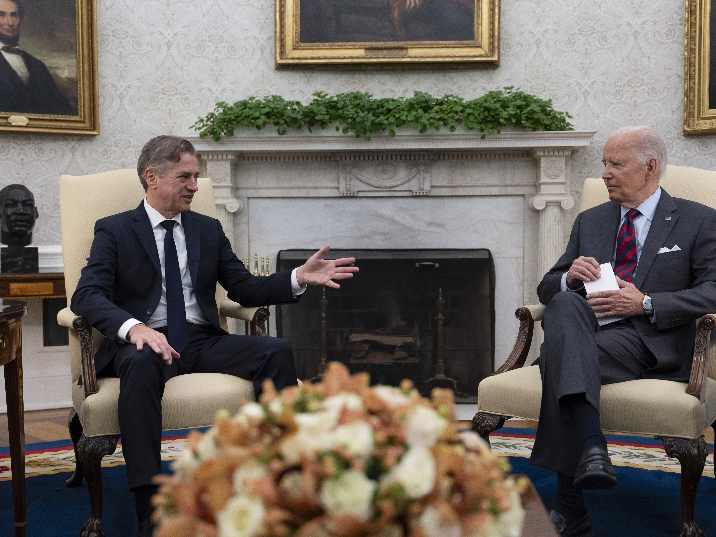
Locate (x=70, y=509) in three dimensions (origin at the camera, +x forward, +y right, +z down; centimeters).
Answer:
(221, -107, 89)

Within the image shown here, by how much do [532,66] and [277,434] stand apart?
378 centimetres

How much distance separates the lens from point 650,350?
2050mm

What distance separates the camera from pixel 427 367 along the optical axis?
12.9ft

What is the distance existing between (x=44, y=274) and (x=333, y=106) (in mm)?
1906

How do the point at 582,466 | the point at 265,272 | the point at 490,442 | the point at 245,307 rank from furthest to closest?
the point at 265,272
the point at 490,442
the point at 245,307
the point at 582,466

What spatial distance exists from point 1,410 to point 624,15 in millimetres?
4676

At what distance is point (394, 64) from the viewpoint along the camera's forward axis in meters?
3.92

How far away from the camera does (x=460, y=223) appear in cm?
392

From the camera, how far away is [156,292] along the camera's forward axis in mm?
2191

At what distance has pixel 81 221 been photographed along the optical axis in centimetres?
235

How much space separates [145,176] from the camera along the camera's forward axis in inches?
90.9

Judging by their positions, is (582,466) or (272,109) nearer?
(582,466)

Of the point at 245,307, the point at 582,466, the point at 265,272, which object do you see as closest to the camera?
the point at 582,466

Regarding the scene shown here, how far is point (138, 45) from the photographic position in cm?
394

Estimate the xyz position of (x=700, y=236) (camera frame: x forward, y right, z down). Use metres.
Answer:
(2.17, 1.24, -0.11)

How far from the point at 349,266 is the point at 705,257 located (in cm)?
154

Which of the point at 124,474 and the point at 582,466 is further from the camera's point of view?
the point at 124,474

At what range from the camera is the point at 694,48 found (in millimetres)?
3791

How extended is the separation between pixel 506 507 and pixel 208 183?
7.36 feet

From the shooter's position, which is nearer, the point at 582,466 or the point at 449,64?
the point at 582,466

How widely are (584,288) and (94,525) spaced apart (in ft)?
6.14

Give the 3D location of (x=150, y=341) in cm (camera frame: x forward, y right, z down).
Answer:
(186, -65, 23)
